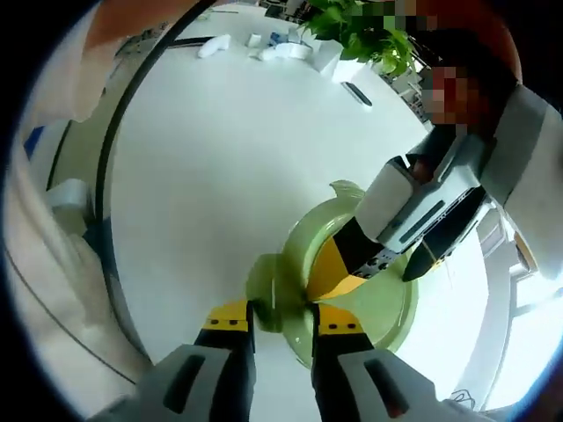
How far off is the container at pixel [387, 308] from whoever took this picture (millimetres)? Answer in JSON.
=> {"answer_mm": 145}
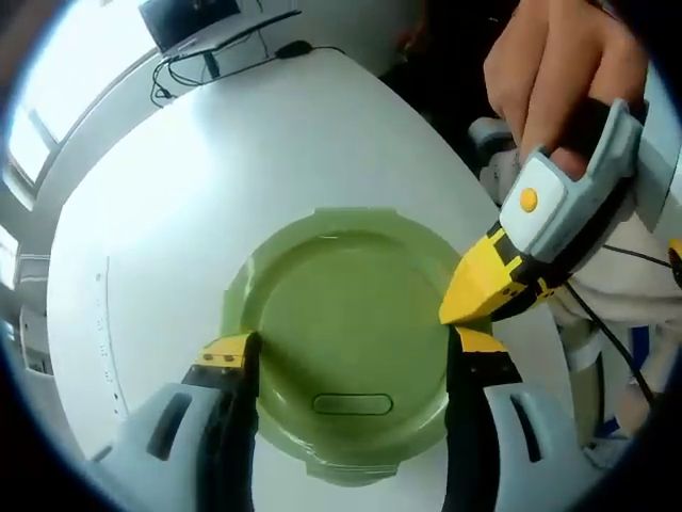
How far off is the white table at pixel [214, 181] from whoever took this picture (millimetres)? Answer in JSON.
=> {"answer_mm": 254}
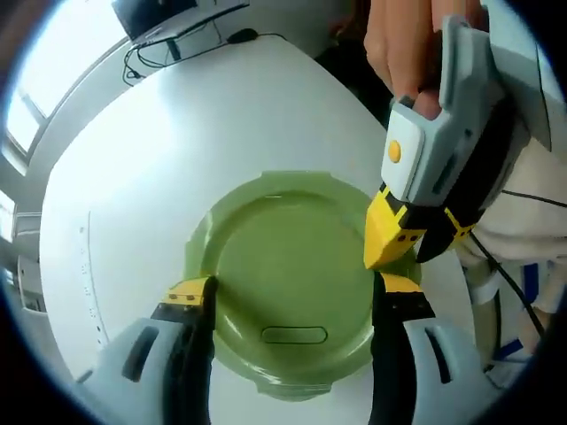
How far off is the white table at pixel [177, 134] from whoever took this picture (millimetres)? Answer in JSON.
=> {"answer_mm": 261}
